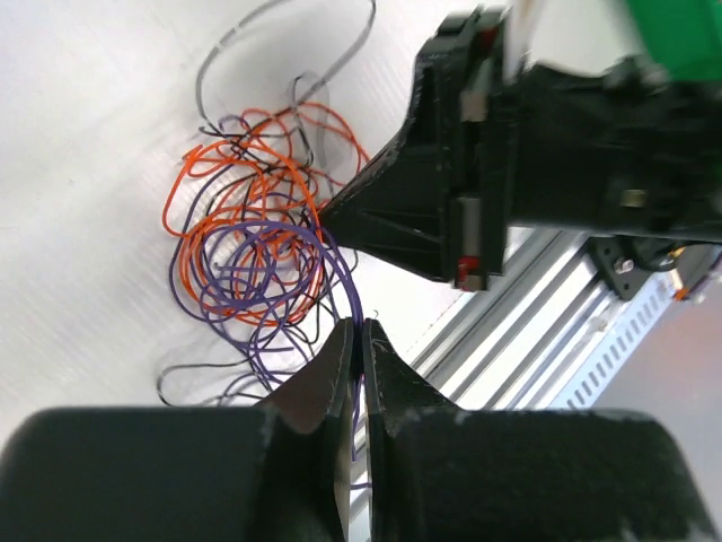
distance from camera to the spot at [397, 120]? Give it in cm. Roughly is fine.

roughly 29 cm

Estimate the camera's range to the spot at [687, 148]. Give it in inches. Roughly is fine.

roughly 5 in

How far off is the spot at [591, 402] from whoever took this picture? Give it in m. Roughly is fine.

roughly 0.38 m

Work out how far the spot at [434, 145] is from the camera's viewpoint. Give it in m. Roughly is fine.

roughly 0.17 m

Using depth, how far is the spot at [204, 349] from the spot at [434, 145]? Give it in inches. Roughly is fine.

roughly 7 in

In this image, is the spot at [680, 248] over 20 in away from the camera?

no

